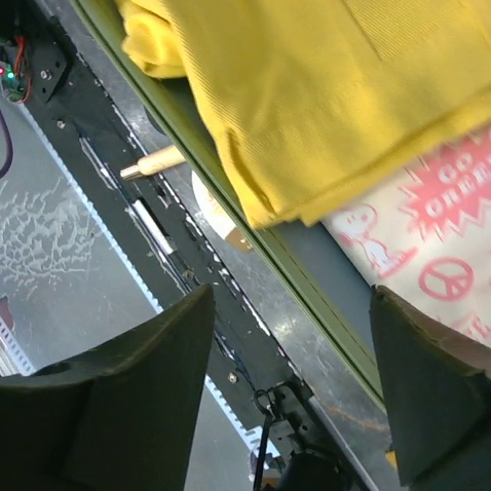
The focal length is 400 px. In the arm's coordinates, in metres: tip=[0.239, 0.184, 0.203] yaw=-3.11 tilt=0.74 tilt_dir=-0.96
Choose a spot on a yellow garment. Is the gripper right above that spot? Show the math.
Yellow garment: at (322, 92)
Spot straight below the gripper: (374, 225)
Error right in the image ≈ -0.034 m
Error up in the image ≈ 0.077 m
Image right, in the arm's axes = (cos(yaw), sin(yaw)) = (cos(-3.11), sin(-3.11)) = (-1.000, -0.032)
Image up, in the arm's axes = (-sin(yaw), cos(yaw)) = (0.032, -1.000)
Move = error right * image right + error up * image up = -0.034 * (-1.000, -0.032) + 0.077 * (0.032, -1.000) = (0.036, -0.076) m
Target = tip + move = (0.239, 0.184) + (0.036, -0.076) = (0.275, 0.108) m
Distance to move = sqrt(0.036^2 + (-0.076)^2) = 0.084 m
Lined up (within 0.02 m)? 0.084 >= 0.02, so no
